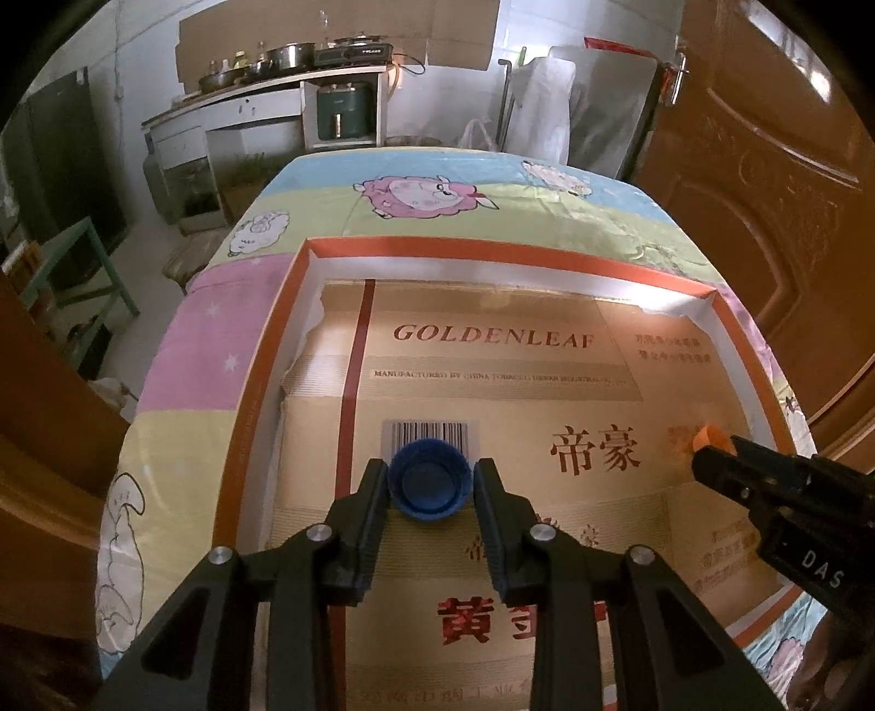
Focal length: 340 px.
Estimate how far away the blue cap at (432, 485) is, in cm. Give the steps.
Real size ≈ 2.9 cm
Edge pixels: (414, 441), (445, 517)
Apparent size = sqrt((445 - 414)^2 + (517 - 441)^2) = 82 px
Distance from the camera = focal length * real size / apparent size = 340 * 2.9 / 82 = 12.0 cm
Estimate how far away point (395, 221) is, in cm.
24.6
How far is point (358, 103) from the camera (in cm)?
106.0
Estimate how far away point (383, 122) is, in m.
1.16
